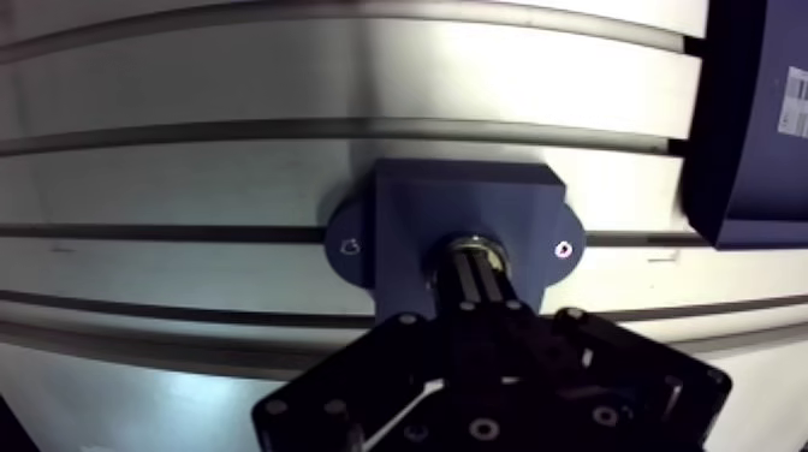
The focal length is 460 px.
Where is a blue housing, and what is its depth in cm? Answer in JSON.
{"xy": [409, 210], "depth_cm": 17.7}
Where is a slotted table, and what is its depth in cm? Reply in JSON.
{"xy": [180, 95], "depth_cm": 17.6}
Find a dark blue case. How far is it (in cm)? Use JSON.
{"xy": [746, 119], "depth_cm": 14.8}
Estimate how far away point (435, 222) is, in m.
0.18
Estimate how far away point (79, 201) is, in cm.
19.9
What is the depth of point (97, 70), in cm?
16.9
